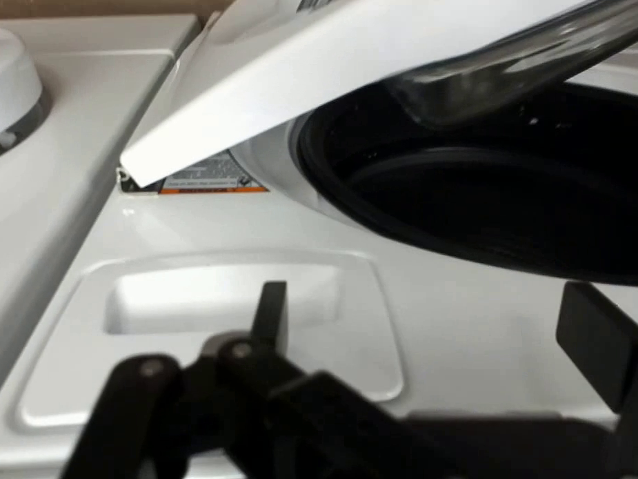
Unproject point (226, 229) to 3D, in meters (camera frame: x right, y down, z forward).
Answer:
(-0.052, -0.006, 0.284)

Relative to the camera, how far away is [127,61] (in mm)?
603

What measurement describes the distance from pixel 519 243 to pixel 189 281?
463 millimetres

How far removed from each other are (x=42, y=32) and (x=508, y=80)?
0.688 m

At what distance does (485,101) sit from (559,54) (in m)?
0.066

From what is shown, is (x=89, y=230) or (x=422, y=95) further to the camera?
(x=422, y=95)

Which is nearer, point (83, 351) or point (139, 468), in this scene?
point (139, 468)

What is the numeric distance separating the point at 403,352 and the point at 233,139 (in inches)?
5.41

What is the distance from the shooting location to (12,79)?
0.394 m

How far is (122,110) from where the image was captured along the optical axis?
458 millimetres

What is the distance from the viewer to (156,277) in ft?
0.778

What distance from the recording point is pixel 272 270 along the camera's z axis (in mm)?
239

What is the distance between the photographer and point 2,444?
0.166 metres

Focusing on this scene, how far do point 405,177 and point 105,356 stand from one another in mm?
511

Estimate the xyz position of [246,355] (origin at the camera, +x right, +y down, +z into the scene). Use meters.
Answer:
(-0.016, 0.026, 0.113)

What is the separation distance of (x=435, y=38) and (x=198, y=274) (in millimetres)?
146

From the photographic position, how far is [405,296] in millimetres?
237

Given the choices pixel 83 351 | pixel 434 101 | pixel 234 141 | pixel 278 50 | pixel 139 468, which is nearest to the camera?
pixel 139 468

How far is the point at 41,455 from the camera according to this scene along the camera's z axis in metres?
0.163

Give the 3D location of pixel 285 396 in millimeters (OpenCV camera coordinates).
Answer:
(-6, 29, 92)

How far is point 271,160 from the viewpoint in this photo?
0.388 m

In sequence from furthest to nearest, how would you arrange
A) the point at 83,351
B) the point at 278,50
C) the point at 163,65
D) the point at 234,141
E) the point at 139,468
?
the point at 163,65 > the point at 234,141 > the point at 278,50 > the point at 83,351 > the point at 139,468

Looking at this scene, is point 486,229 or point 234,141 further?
point 486,229
